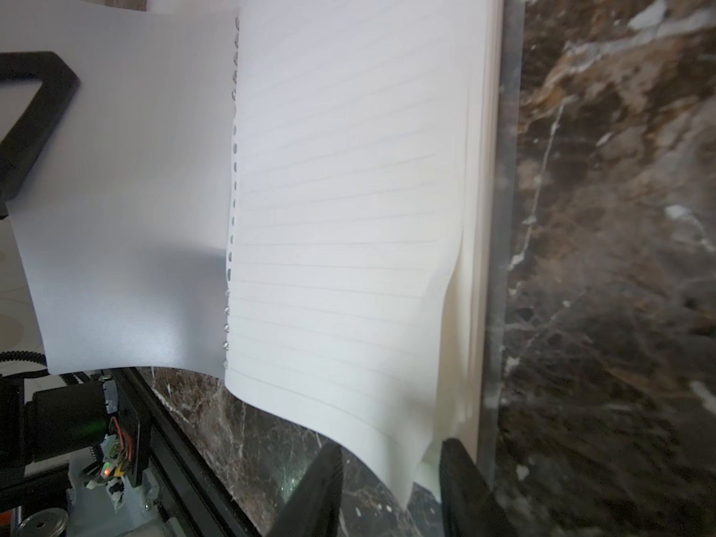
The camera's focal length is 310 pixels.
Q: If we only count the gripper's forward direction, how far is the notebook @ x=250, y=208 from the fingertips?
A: That'd be 0.112 metres.
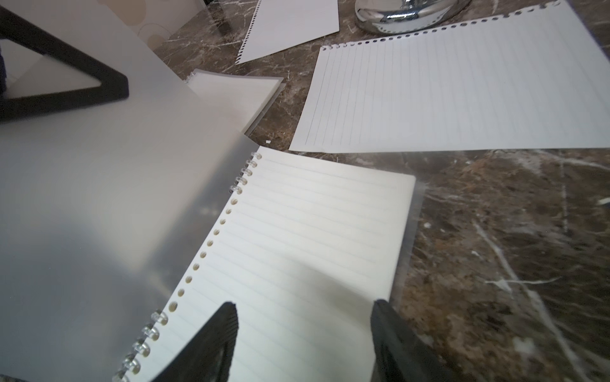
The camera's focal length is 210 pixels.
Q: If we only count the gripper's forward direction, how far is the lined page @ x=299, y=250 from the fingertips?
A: That'd be 0.060 metres.
